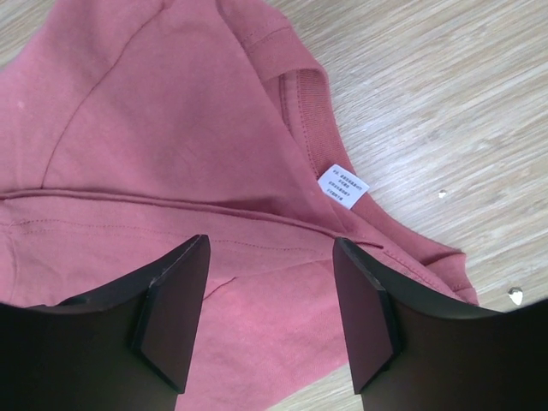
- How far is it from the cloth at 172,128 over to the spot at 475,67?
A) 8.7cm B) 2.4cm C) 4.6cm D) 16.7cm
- D) 16.7cm
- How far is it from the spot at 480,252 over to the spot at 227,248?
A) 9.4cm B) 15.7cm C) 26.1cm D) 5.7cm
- B) 15.7cm
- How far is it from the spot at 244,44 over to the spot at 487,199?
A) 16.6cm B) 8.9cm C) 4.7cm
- A) 16.6cm
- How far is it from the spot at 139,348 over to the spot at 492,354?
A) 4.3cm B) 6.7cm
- B) 6.7cm
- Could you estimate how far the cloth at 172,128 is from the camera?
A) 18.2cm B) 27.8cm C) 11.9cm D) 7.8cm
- A) 18.2cm
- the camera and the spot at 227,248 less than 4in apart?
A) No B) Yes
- A) No
